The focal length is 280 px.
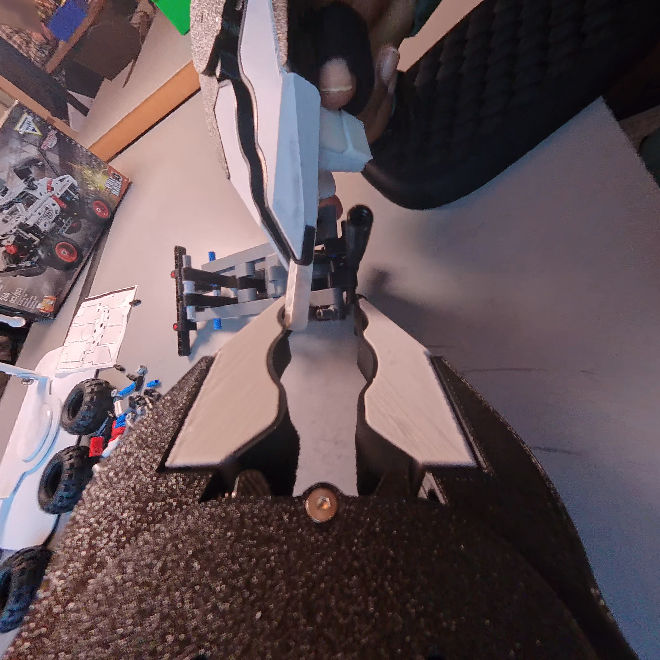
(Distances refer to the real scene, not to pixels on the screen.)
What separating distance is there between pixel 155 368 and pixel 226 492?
0.26 metres

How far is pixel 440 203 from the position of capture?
0.19 meters

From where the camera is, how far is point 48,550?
0.25 m

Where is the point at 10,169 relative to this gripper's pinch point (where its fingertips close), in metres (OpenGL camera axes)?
(-0.426, 0.200, -0.217)

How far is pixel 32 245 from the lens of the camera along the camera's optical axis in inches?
15.80

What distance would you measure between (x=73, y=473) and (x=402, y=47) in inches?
19.44

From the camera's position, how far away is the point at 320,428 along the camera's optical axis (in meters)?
0.18

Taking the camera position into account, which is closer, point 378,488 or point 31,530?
point 378,488

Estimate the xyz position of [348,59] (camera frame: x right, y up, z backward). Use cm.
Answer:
(0.7, 10.7, -10.9)

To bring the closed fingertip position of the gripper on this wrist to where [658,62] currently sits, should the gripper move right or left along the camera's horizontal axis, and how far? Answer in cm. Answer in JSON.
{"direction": "right", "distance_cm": 23.8}

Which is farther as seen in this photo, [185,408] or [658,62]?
[658,62]

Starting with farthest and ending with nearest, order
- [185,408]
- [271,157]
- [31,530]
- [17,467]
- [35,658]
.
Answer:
1. [17,467]
2. [31,530]
3. [271,157]
4. [185,408]
5. [35,658]

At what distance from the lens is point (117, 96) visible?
23.17 inches

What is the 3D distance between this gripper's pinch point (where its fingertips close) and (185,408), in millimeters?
93

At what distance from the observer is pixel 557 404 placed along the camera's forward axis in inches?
5.07

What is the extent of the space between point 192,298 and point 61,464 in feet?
0.77

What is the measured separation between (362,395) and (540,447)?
103 mm

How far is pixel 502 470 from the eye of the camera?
62 millimetres

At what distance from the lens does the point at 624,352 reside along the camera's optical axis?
0.406 feet

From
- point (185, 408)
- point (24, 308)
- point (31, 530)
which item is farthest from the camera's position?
point (24, 308)

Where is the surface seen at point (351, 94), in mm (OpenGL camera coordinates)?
(9, 98, -115)

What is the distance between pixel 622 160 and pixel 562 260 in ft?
0.21

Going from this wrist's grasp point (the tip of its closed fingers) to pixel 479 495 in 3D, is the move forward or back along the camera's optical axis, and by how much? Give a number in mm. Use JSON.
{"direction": "back", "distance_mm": 95}

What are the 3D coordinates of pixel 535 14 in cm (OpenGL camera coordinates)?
(13.3, 20.4, -17.9)

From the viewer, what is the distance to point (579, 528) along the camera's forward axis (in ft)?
0.37

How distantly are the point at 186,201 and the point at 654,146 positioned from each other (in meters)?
0.43

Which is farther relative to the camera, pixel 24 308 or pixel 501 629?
pixel 24 308
